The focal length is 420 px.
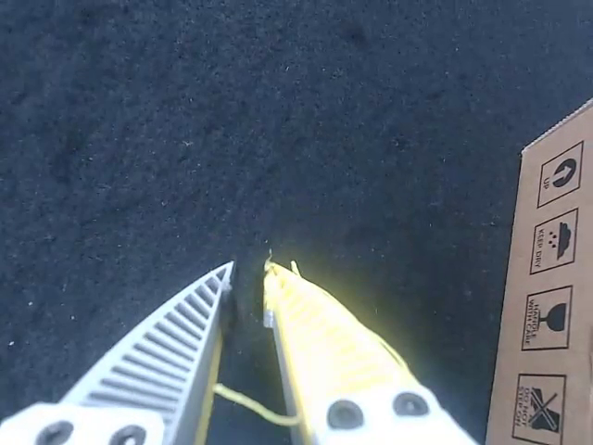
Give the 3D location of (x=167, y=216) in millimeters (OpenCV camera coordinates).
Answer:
(-49, 0, 174)

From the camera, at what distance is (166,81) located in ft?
0.648

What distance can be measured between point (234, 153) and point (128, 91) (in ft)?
0.184

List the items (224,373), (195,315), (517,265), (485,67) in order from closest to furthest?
1. (195,315)
2. (224,373)
3. (517,265)
4. (485,67)

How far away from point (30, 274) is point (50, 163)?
0.046 metres

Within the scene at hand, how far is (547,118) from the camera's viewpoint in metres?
0.231

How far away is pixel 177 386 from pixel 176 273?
0.260 ft

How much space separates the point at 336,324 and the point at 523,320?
106mm

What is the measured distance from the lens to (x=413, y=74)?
0.225m

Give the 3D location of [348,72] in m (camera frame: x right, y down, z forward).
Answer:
(0.032, -0.075, 0.218)

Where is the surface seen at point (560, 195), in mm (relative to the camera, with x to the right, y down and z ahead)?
(114, -9, 176)

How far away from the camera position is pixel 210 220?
0.176 meters

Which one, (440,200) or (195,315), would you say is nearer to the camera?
(195,315)

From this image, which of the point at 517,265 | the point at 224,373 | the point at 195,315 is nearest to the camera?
the point at 195,315

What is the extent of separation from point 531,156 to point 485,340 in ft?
0.311

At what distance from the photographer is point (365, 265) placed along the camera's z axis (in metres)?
0.181

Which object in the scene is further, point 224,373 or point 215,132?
point 215,132

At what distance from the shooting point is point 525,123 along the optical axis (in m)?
0.227

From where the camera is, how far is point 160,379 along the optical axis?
0.298 ft

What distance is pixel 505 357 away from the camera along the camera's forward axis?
173 mm

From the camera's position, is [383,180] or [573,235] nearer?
[573,235]

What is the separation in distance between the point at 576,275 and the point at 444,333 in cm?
5.3

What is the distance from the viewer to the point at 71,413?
75 millimetres
